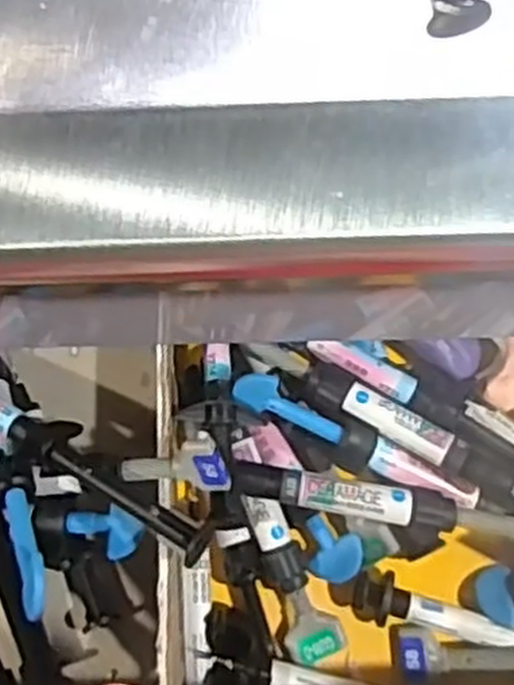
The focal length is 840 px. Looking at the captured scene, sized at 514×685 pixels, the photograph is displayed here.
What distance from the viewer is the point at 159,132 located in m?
0.179

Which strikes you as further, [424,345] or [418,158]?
[424,345]

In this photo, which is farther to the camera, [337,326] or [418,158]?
[337,326]

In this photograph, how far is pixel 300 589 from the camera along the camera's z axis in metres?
0.328

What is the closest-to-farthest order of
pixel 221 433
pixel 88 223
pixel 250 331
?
pixel 88 223, pixel 221 433, pixel 250 331

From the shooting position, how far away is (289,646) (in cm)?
32.4

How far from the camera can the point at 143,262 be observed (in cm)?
18.2

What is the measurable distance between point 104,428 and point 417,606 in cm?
13.2

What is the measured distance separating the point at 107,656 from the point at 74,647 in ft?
0.040

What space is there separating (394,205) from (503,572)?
0.200 m

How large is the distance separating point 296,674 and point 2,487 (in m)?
0.119

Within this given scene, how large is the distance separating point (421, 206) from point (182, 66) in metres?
0.062

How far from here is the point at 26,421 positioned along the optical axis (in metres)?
0.296

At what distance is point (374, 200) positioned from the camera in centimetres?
18.2

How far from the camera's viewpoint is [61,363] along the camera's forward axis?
0.347 metres

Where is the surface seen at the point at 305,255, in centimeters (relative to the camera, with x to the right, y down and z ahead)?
(1.1, -1.9, 18.5)

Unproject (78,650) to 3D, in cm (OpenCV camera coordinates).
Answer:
(-6.5, 11.0, 32.2)

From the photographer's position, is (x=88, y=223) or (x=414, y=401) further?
(x=414, y=401)

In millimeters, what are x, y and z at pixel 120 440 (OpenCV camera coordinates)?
(-54, 38, 340)

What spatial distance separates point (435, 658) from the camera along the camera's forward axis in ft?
1.065

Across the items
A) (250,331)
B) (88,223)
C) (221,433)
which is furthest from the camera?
(250,331)

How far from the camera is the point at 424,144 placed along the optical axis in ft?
0.596

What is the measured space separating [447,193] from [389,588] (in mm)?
184
